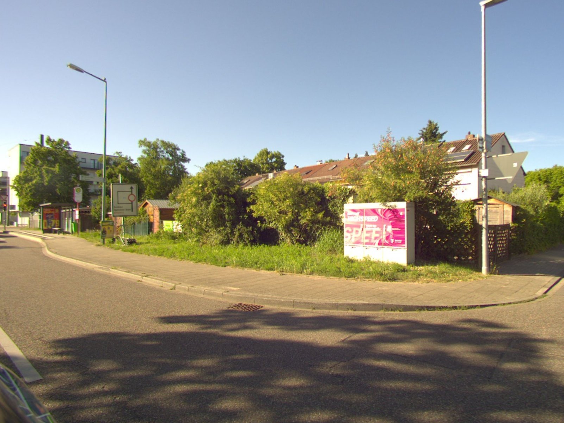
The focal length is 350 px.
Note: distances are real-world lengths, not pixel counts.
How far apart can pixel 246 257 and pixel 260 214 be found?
3605 millimetres

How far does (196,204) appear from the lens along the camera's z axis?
1529 cm

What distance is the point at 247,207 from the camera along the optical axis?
16.1 meters

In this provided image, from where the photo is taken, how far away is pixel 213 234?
15.5 meters

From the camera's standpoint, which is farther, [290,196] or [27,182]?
[27,182]

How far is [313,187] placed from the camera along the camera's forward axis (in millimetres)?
13487

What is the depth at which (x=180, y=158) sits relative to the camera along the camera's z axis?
55666 mm

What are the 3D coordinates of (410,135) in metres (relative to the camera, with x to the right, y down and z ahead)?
(3.79, -2.16, 10.23)

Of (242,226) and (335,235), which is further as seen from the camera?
(242,226)

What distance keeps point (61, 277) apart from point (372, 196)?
8855 millimetres

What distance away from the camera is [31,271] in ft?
34.3

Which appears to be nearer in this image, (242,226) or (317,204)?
(317,204)

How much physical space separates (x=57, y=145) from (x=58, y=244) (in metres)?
31.8

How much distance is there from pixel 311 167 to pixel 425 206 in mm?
37043

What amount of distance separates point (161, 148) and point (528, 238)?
5367 cm

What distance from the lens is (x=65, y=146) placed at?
155ft

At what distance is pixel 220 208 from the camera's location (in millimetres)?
14836

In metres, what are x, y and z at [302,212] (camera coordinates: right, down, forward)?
(0.80, 0.04, 13.73)

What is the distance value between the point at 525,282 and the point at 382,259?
10.9 feet

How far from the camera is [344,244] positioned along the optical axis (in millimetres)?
11502

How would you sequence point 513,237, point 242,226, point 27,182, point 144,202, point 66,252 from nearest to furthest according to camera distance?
point 513,237, point 242,226, point 66,252, point 144,202, point 27,182

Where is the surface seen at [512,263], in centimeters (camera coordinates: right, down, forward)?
(740, 161, 1104)

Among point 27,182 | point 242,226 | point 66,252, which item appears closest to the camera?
point 242,226
